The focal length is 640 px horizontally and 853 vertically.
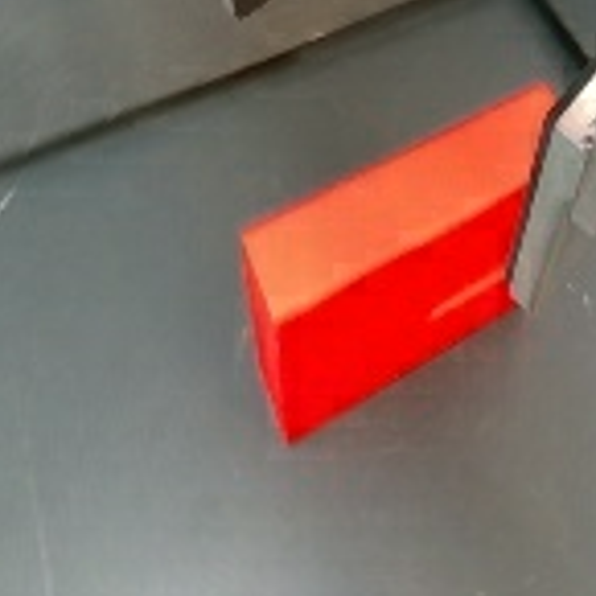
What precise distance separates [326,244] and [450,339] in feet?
0.240

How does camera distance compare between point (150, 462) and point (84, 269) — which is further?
point (84, 269)

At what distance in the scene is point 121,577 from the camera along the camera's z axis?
0.202 meters

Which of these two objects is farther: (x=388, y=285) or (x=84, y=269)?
(x=84, y=269)

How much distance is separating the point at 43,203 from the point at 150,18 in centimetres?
6.9

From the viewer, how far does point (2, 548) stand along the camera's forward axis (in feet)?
0.680

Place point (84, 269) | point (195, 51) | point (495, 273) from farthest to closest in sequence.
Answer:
point (195, 51) → point (84, 269) → point (495, 273)

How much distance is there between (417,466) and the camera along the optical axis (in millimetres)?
211

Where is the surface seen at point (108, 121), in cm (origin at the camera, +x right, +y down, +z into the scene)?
(-7.7, -5.5, 26.6)

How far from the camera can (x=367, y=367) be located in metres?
0.206

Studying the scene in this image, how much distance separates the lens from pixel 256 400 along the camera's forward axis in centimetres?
22.2

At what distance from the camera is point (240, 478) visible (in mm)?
212

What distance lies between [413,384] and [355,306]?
0.057 metres

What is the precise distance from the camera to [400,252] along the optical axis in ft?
0.554

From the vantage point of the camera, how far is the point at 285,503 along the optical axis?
20.8 centimetres

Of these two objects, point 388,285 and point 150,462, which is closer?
point 388,285

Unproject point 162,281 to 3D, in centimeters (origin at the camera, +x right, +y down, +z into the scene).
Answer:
(-5.0, -0.5, 24.2)

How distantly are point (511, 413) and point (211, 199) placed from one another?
0.128 metres

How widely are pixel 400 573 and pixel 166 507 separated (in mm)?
74

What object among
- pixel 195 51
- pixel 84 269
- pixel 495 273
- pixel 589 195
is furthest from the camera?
pixel 195 51

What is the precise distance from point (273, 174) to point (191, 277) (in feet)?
0.153

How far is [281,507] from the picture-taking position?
0.208 m

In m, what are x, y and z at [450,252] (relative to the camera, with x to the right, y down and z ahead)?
(0.044, -0.010, 0.181)
